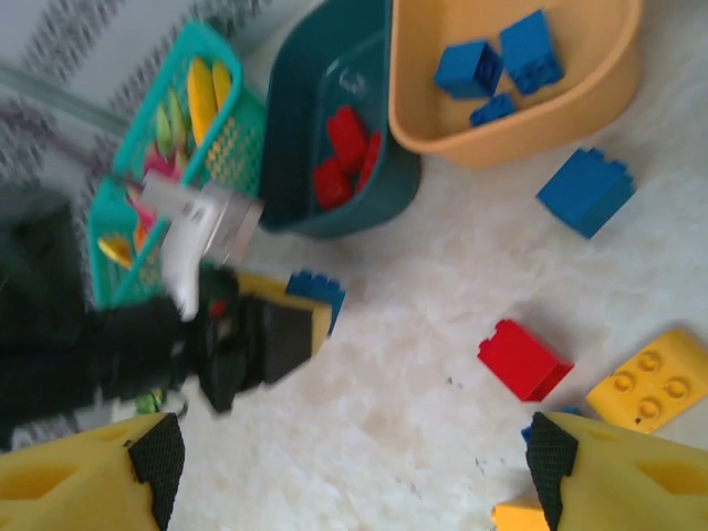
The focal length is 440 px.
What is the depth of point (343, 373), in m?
0.383
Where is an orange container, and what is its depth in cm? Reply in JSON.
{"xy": [441, 128], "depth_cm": 36.1}
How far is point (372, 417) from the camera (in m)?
0.350
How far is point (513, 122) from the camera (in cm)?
25.4
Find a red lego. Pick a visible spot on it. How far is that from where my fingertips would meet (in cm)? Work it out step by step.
Where the fingertips would meet: pixel (357, 434), depth ~ 9.3 cm
Red lego: pixel (522, 358), depth ~ 25.0 cm
Ahead = object depth - fingertip depth = 25.0 - 9.3 = 15.7 cm
Right of the fingertips ~ 9.6 cm
Down from the fingertips ~ 1.6 cm
Total distance = sqrt(ahead**2 + right**2 + down**2) = sqrt(15.7**2 + 9.6**2 + 1.6**2) = 18.5 cm
